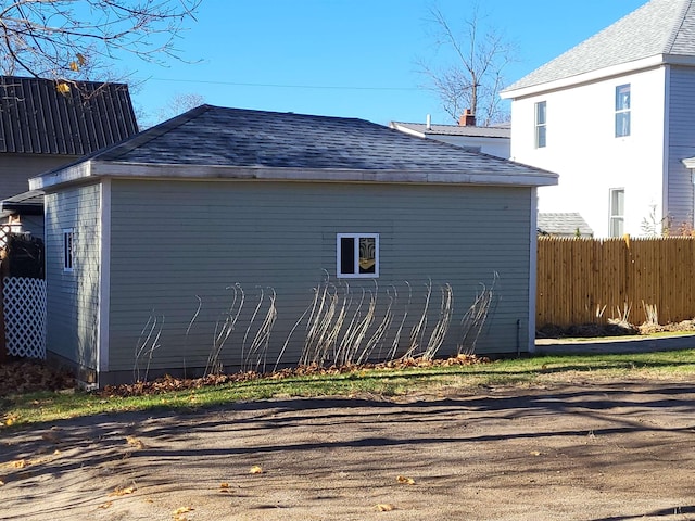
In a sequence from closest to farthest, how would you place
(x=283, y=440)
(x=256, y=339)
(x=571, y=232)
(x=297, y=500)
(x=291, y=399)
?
(x=297, y=500), (x=283, y=440), (x=291, y=399), (x=256, y=339), (x=571, y=232)

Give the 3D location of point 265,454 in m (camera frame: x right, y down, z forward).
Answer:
(-0.74, 1.76, 8.59)

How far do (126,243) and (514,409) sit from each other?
5.94 m

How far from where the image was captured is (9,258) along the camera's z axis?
1684cm

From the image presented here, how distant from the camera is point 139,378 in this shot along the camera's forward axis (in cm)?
1334

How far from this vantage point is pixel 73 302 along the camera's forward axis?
14.6 m

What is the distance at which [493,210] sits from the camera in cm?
1542

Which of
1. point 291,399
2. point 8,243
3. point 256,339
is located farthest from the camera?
point 8,243

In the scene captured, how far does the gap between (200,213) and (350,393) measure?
373 centimetres

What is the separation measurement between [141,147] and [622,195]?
614 inches

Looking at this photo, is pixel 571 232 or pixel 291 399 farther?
pixel 571 232

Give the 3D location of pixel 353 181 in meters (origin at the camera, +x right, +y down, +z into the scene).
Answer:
(0.09, -1.19, 14.38)

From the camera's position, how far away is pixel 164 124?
15312mm

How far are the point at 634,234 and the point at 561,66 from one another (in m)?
6.20

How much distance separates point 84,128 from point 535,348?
17.1 m

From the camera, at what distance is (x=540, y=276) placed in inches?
770

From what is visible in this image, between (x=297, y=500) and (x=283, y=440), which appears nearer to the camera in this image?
(x=297, y=500)

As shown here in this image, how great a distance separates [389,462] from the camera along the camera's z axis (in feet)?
26.9

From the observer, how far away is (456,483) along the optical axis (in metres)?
7.56

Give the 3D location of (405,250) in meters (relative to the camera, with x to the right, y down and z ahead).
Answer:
(0.92, -0.16, 14.95)

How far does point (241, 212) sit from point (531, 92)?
55.2 feet

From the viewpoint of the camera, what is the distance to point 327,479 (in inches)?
302

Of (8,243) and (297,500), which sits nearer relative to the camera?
(297,500)
